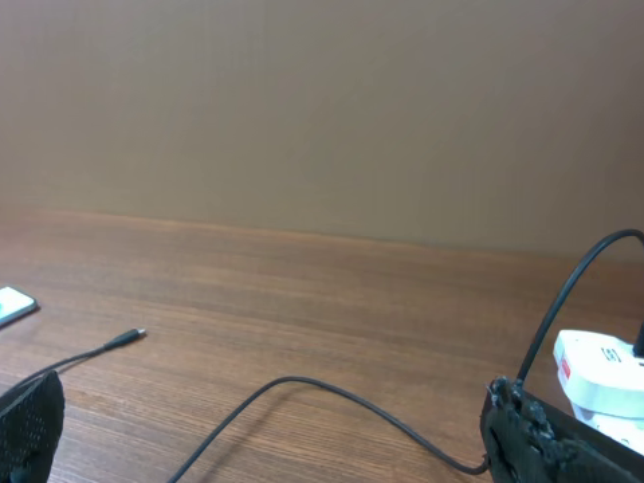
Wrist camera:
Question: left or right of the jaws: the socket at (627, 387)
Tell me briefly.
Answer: Right, no doubt.

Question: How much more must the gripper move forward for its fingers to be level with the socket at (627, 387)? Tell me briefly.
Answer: About 14.7 cm, forward only.

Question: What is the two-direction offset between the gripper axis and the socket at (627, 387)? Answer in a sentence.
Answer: Go 23.1 cm right and 13.4 cm down.

